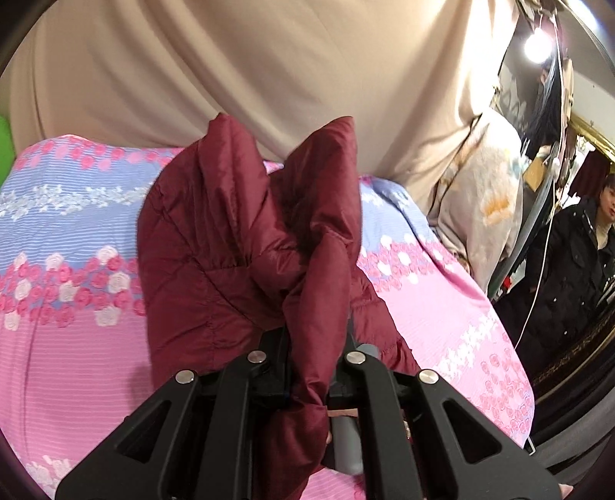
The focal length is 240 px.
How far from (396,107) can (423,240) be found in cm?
38.3

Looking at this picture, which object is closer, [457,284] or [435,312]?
[435,312]

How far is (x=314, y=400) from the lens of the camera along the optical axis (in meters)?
0.061

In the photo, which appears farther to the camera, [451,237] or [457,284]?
[451,237]

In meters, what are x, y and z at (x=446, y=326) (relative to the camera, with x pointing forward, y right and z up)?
(0.433, 0.305, -0.164)

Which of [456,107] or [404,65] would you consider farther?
[456,107]

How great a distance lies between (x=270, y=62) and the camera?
0.345m

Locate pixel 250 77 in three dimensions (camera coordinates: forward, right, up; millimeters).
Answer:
(360, -109, 338)

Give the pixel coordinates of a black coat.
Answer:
(577, 262)

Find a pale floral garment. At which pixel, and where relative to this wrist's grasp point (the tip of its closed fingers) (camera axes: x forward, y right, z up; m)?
(484, 215), offset (0.429, 0.535, 0.141)

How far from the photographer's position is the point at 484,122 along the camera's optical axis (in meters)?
0.561

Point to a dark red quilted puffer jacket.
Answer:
(238, 239)

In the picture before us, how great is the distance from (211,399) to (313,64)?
53.0 centimetres

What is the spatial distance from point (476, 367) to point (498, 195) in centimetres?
49.9

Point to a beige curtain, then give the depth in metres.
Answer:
(250,69), 0.346 metres

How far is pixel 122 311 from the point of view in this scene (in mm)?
226

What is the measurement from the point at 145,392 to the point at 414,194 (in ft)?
2.586

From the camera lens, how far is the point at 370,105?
19.96 inches

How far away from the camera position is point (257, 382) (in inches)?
2.61

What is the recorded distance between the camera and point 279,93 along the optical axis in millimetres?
412

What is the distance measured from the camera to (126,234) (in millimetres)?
301
